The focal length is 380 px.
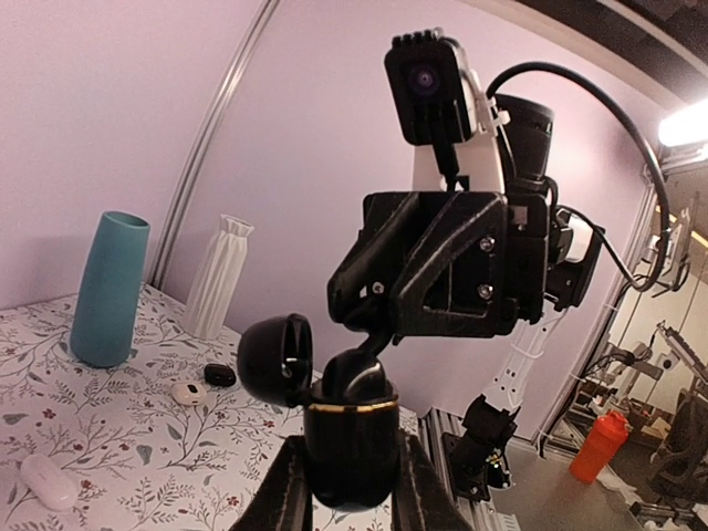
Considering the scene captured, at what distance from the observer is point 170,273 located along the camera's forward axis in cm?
86.2

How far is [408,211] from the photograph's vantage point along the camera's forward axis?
0.516 feet

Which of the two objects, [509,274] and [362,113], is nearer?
[509,274]

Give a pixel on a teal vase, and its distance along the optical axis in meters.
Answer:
(107, 290), 0.428 meters

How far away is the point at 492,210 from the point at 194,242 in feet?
2.702

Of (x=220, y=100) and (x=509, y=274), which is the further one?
(x=220, y=100)

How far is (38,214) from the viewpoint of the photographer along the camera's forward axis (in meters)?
0.447

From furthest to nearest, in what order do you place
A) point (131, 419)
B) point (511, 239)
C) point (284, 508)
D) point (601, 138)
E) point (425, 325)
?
1. point (601, 138)
2. point (131, 419)
3. point (511, 239)
4. point (425, 325)
5. point (284, 508)

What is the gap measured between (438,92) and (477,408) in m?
0.548

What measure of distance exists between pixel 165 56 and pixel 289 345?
713 millimetres

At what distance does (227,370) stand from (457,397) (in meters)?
0.521

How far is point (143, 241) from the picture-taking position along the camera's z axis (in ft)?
1.491

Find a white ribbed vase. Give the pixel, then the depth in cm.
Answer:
[218, 276], 67.0 cm

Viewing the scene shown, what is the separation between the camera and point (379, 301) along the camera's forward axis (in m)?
0.120

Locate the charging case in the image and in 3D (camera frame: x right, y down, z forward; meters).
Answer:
(352, 443), at (0.000, 0.038, 0.072)

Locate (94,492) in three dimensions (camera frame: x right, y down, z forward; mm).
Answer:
(-247, 225, 259)

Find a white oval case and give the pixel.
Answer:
[47,481]

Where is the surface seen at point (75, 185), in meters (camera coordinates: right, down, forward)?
(-0.457, -0.125, 0.507)

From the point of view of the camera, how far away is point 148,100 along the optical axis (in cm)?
59.5

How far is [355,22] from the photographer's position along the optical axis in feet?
2.528

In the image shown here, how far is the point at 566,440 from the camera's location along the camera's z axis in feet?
2.848
